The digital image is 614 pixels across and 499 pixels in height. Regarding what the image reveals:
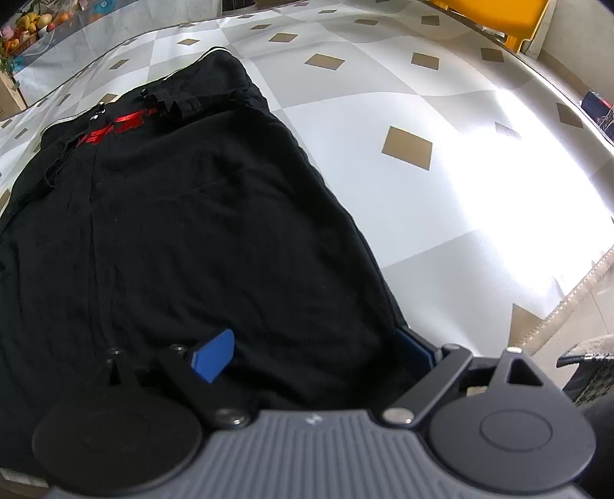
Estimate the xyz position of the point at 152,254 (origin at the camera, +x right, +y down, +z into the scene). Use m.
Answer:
(-0.112, -0.007, 0.176)

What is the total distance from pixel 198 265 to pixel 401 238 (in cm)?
13.6

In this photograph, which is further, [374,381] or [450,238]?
[450,238]

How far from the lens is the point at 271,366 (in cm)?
14.4

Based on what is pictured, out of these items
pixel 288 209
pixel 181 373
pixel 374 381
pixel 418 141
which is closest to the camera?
pixel 181 373

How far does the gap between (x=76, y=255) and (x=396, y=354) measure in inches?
9.70

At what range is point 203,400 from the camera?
6.1cm

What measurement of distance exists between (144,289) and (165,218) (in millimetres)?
56

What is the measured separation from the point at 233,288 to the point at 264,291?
0.019 metres

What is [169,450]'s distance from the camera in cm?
4.2

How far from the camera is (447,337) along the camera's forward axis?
0.515ft

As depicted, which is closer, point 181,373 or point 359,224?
point 181,373

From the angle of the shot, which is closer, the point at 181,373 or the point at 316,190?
the point at 181,373

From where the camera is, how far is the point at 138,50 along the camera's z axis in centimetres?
43.8

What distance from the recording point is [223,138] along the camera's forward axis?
219 millimetres

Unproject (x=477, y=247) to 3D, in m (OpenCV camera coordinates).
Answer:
(0.121, -0.013, 0.186)

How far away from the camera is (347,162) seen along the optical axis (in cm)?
21.7

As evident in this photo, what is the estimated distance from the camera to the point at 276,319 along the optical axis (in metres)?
0.157

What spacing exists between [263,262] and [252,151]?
3.83 inches

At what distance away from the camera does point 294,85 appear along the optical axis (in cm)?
27.3

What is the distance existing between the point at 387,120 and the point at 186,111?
0.193m

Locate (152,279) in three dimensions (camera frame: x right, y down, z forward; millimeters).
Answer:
(-106, 10, 168)

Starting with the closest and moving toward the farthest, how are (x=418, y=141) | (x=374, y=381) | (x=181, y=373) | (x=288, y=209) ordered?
(x=181, y=373) < (x=374, y=381) < (x=288, y=209) < (x=418, y=141)
